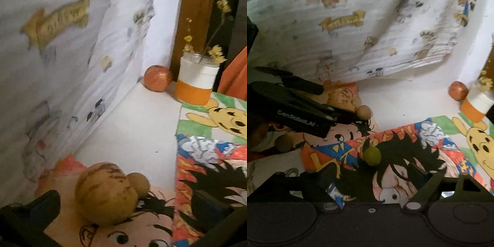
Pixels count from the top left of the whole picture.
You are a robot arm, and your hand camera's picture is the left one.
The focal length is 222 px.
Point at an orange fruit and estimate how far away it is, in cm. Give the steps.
Position in the image: (157, 78)
Edge pixels: (144, 72), (169, 84)
Apparent size = √((169 - 144)² + (84 - 72)²) = 28 px
True size ≈ 6.1 cm
Distance = focal length · true size / apparent size = 222 · 6.1 / 28 = 48.4 cm
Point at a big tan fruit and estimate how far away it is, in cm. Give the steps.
Position in the image: (106, 193)
Edge pixels: (87, 168), (120, 222)
Apparent size = √((120 - 87)² + (222 - 168)²) = 63 px
True size ≈ 5.0 cm
Distance = focal length · true size / apparent size = 222 · 5.0 / 63 = 17.6 cm
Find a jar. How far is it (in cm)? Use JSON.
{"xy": [196, 82], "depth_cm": 42.0}
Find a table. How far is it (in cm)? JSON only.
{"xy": [138, 127], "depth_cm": 34.2}
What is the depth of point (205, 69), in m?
0.400
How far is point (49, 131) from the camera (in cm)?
15.0
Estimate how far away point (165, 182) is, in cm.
24.2
